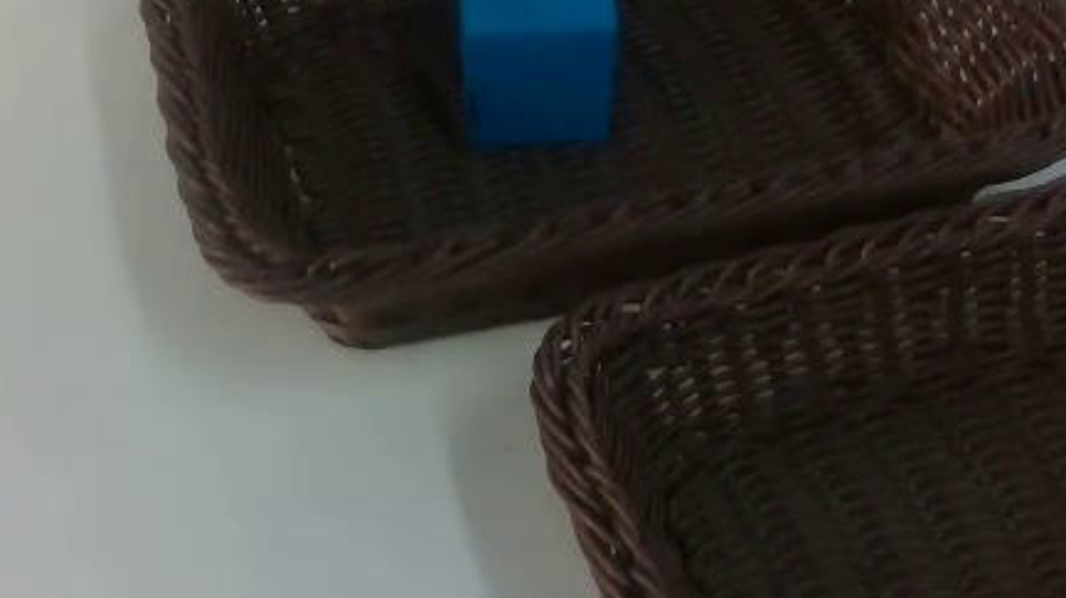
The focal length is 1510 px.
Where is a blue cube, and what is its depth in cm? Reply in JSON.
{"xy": [535, 33], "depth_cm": 47.7}
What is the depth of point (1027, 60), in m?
0.495
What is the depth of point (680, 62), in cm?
54.5
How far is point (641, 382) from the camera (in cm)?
44.2
